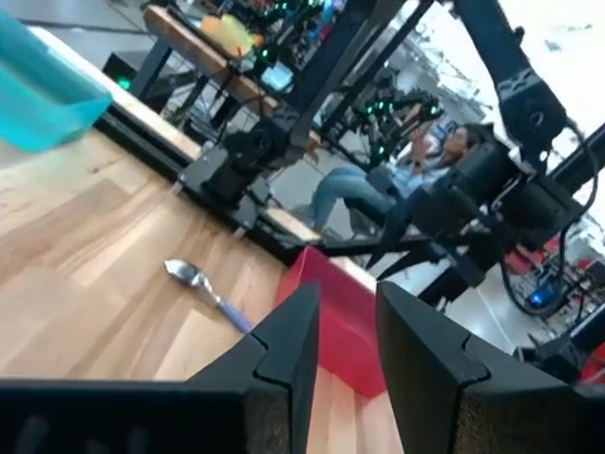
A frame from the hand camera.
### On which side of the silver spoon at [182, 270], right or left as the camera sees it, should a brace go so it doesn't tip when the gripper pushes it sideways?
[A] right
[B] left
[B]

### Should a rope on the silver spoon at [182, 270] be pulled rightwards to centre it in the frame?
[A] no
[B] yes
[B]

